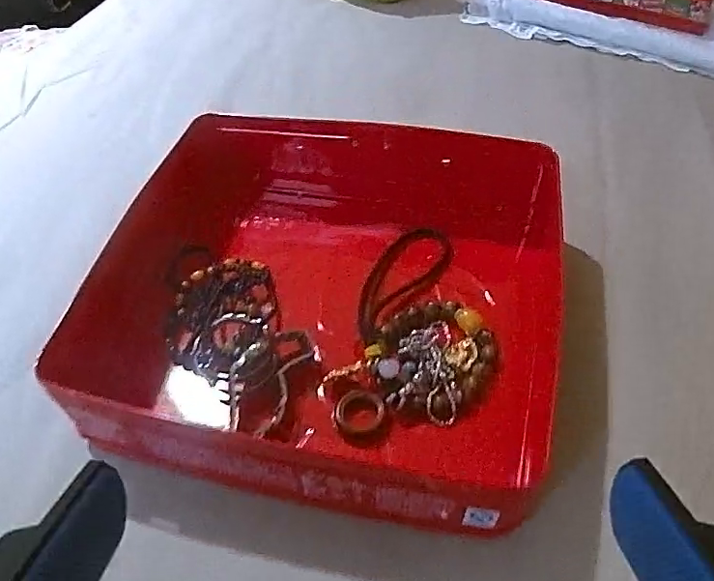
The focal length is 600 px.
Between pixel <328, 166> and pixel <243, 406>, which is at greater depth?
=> Seen from the camera, of pixel <328, 166> and pixel <243, 406> the further one is pixel <328, 166>.
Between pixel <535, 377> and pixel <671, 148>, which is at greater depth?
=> Seen from the camera, of pixel <535, 377> and pixel <671, 148> the further one is pixel <671, 148>.
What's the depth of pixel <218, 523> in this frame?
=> Pixel <218, 523> has a depth from the camera of 0.277 m.
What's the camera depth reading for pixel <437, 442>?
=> The camera is separated from pixel <437, 442> by 0.304 m.
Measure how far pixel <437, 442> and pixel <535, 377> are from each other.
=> The estimated distance from pixel <535, 377> to pixel <437, 442> is 0.067 m.
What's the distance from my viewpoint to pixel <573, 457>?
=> Pixel <573, 457> has a depth from the camera of 0.291 m.
